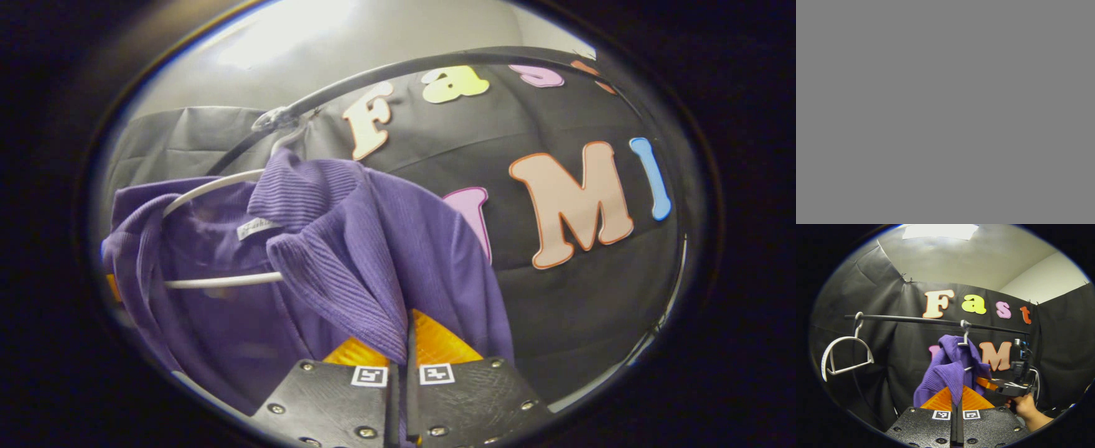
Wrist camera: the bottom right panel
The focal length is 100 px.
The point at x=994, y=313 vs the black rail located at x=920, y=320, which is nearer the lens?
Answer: black rail located at x=920, y=320
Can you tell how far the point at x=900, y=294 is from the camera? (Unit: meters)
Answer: 0.814
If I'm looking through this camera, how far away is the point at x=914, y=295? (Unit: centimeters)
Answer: 85.9
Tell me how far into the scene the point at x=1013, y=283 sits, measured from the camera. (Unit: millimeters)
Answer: 1491
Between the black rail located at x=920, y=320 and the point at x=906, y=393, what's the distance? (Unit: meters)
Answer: 0.637
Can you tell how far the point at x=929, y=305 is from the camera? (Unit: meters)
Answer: 0.818
